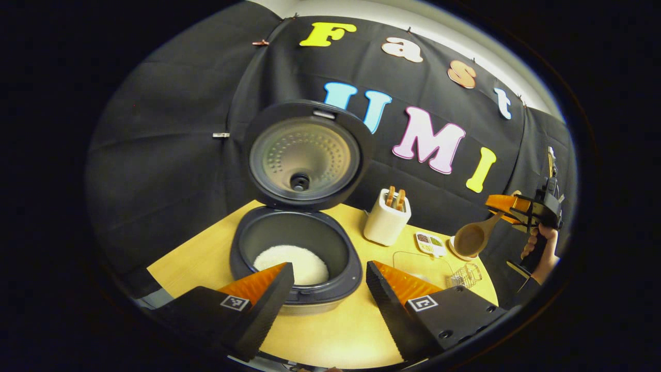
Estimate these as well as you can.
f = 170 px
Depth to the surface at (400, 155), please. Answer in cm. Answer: The camera is 70.9 centimetres from the surface at (400, 155).
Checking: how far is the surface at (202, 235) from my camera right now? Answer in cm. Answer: About 35.3 centimetres.
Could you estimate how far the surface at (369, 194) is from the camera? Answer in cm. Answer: The camera is 78.6 centimetres from the surface at (369, 194).
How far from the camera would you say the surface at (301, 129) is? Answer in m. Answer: Roughly 0.242 metres.
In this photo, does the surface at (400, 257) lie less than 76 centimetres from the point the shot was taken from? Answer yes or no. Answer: Yes.
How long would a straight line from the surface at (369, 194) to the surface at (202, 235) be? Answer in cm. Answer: Estimated: 72.0 centimetres.
